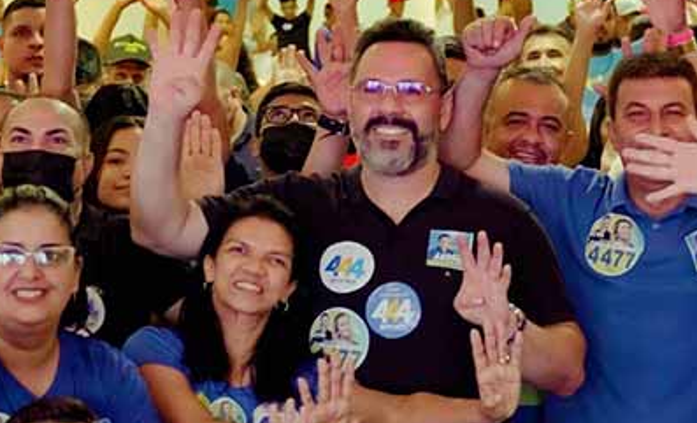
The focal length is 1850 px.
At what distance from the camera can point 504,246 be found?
11.4ft

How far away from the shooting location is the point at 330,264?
11.3 ft

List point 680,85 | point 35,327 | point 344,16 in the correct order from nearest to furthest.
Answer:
1. point 35,327
2. point 680,85
3. point 344,16

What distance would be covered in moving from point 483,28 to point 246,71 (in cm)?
616

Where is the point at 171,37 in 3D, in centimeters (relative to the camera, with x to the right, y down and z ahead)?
(-33, -32, 346)

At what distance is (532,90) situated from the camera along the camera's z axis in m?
4.38

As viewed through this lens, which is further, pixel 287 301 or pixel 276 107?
pixel 276 107

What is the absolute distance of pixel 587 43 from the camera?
5052 mm

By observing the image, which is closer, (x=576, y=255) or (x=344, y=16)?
(x=576, y=255)

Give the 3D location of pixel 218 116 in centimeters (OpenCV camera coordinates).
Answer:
(-31, -23, 444)

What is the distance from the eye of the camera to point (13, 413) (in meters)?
3.13

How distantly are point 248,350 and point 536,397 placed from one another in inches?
31.9

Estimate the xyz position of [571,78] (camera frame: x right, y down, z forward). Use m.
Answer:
(0.63, -0.38, 5.17)

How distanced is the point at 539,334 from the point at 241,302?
0.54 meters

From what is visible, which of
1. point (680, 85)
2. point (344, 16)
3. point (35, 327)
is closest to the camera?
point (35, 327)

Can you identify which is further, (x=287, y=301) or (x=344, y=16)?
(x=344, y=16)

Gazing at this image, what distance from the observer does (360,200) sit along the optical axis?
11.5ft

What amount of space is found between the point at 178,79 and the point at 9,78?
2.92 meters

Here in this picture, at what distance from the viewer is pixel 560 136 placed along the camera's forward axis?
14.5ft

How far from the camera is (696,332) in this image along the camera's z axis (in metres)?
3.47

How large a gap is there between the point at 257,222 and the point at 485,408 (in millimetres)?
538

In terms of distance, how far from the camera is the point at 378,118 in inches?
135

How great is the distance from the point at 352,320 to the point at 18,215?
2.09 feet
